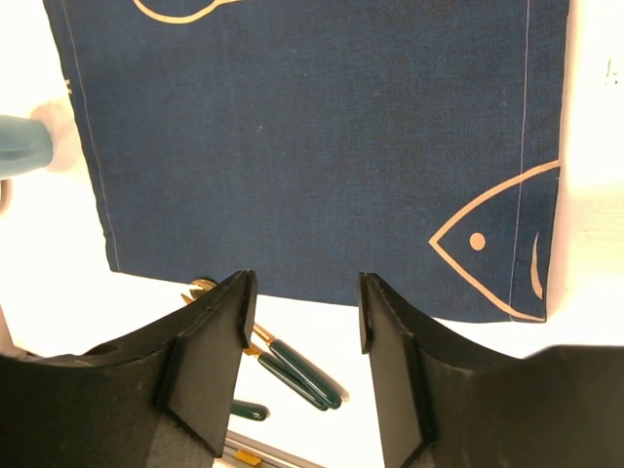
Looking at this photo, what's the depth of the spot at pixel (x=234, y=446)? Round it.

about 44 centimeters

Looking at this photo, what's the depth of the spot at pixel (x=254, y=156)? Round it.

about 32 centimeters

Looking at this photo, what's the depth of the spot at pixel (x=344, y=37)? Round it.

about 26 centimeters

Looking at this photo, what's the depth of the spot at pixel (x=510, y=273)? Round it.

about 24 centimeters

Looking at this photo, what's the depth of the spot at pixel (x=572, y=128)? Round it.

about 21 centimeters

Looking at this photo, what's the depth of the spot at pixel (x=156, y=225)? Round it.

about 40 centimeters

